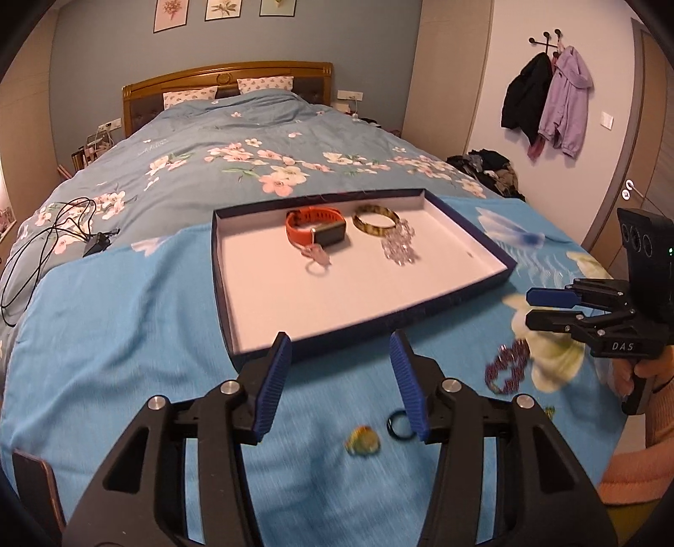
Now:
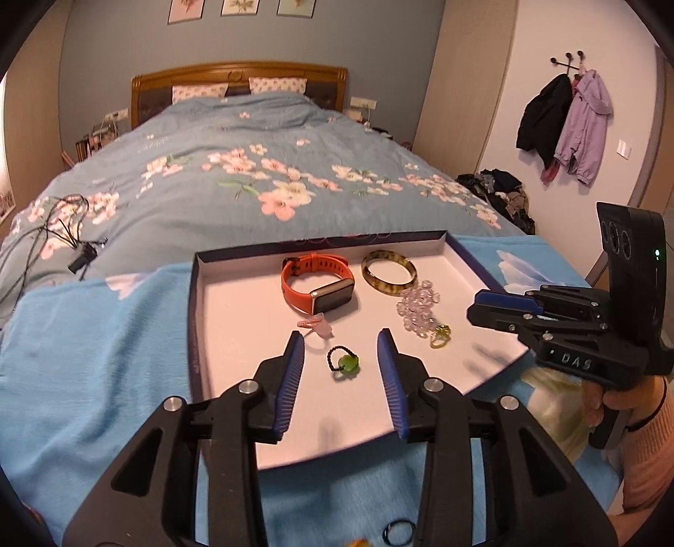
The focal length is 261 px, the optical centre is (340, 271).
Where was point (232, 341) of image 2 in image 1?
[247, 272]
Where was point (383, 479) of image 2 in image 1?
[383, 373]
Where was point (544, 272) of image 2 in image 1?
[523, 226]
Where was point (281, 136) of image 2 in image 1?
[273, 131]
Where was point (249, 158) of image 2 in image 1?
[246, 150]
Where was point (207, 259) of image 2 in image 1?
[223, 215]
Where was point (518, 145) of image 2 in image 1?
[503, 125]
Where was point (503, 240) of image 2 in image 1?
[482, 200]
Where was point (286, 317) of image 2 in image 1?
[291, 253]
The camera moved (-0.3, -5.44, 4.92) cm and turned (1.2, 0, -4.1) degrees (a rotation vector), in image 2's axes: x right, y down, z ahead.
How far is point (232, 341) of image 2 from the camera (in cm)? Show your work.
In image 1: (247, 272)
Lens distortion: too large to triangulate
Depth by eye ≈ 18.4 cm
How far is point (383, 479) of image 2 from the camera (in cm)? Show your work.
In image 1: (383, 373)
Lens distortion: too large to triangulate
Depth by eye ≈ 12.3 cm
